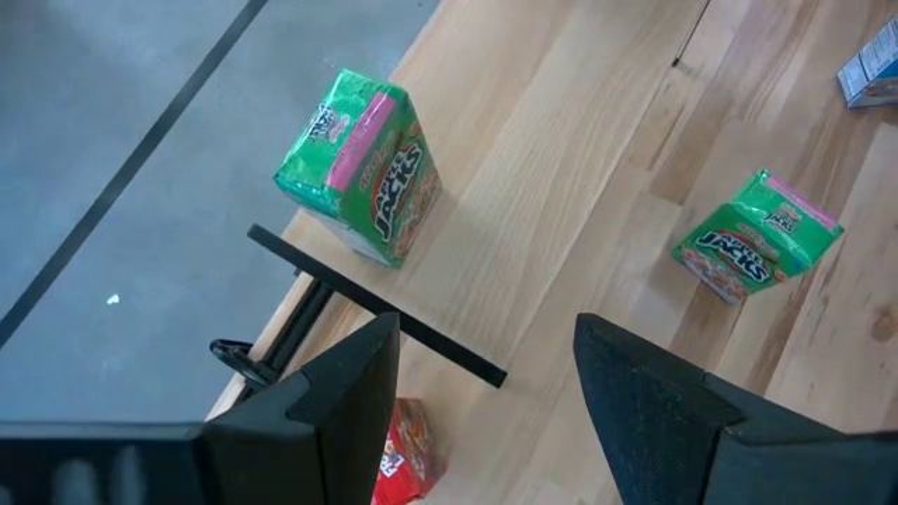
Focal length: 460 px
Is the green cereal box at pixel (762, 240) neither right of the centre nor in the exact middle of the photo? -> no
Within the frame, could more equal-width items be lined up side by side to the left of the green cereal box at pixel (762, 240) than to its right? -> yes
